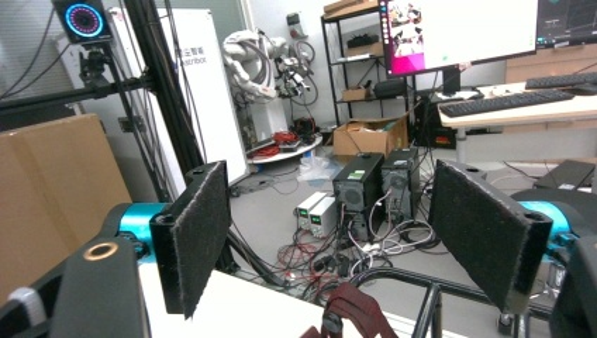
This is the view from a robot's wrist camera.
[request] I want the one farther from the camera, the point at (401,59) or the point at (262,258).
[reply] the point at (262,258)
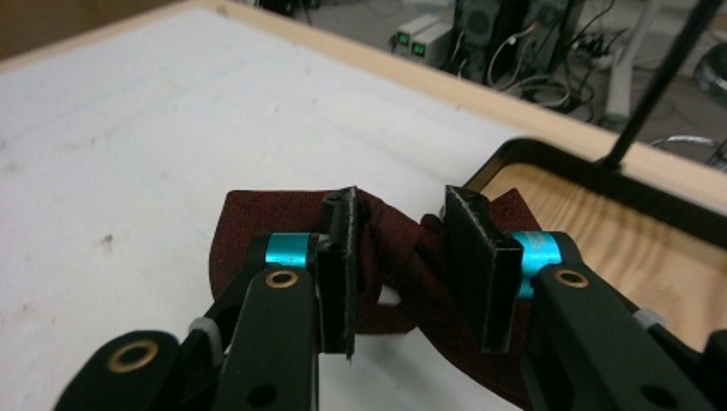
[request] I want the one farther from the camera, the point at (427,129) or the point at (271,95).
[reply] the point at (271,95)
